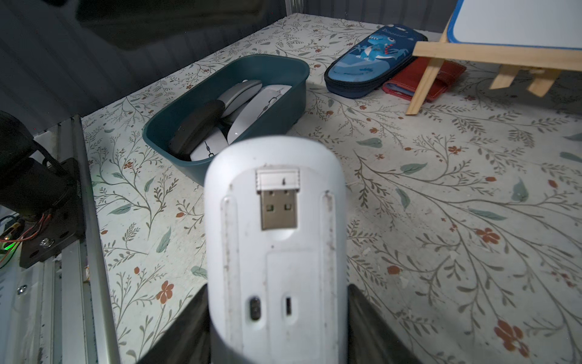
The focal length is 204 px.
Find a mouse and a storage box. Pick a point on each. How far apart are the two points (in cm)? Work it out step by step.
Mouse: pixel (277, 268), depth ≈ 6.5 cm
Storage box: pixel (277, 68), depth ≈ 35.0 cm
Offset across the image ≈ 20.3 cm
Depth offset = 35.0 − 6.5 = 28.5 cm
Total distance = √(offset across the image² + depth offset²) = √(20.3² + 28.5²) = 35.0 cm
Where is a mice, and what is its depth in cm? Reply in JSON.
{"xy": [256, 108], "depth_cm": 29.7}
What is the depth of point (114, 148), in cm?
38.9
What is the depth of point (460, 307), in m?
0.162
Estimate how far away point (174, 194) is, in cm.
29.1
